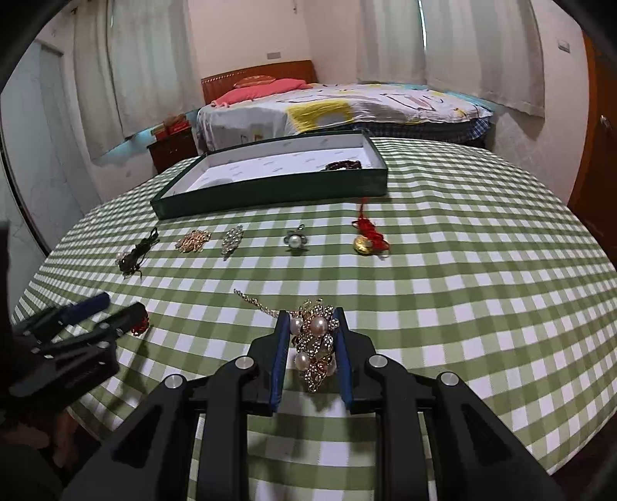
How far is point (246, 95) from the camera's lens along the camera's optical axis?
170.2cm

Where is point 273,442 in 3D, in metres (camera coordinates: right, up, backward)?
(-0.020, -0.098, -0.098)

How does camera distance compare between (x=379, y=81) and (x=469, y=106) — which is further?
(x=379, y=81)

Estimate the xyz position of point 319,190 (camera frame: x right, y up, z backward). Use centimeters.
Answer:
(0.9, 8.0, -26.8)

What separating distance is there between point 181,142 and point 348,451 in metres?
2.404

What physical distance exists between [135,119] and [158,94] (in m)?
0.339

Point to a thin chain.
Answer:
(255, 301)

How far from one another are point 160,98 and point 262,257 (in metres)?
2.562

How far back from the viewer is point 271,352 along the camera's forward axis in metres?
0.082

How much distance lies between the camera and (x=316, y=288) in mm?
178

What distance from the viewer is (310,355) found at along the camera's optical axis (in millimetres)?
105

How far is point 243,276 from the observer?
0.641ft

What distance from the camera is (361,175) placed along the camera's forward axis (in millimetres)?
250

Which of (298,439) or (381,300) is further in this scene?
(381,300)

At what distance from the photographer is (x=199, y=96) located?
178.5 centimetres

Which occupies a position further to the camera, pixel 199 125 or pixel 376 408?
pixel 199 125

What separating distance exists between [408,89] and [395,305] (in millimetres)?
1806

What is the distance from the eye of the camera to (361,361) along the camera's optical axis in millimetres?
77
